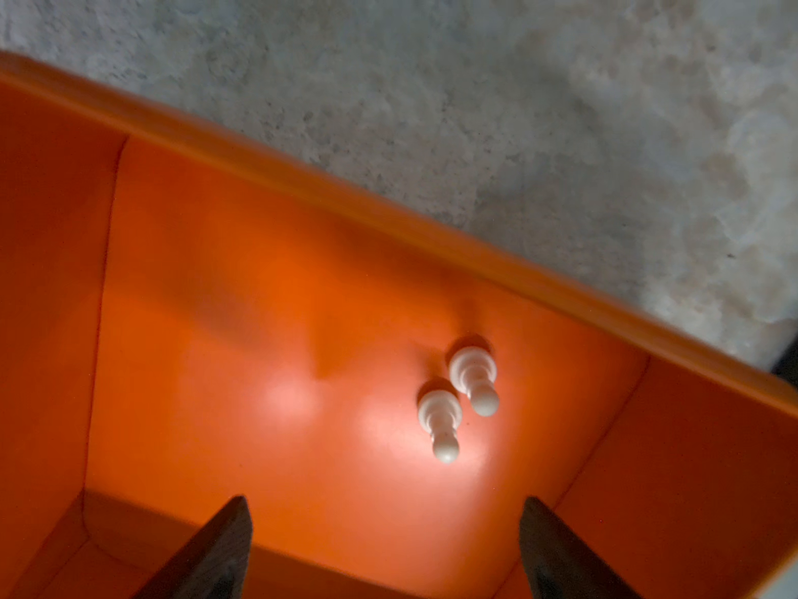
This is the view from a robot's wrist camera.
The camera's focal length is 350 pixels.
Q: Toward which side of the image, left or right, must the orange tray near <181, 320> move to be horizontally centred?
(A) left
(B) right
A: (B) right
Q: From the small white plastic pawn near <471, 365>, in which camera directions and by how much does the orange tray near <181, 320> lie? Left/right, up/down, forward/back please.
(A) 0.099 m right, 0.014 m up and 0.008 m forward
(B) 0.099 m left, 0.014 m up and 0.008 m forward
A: (B) 0.099 m left, 0.014 m up and 0.008 m forward
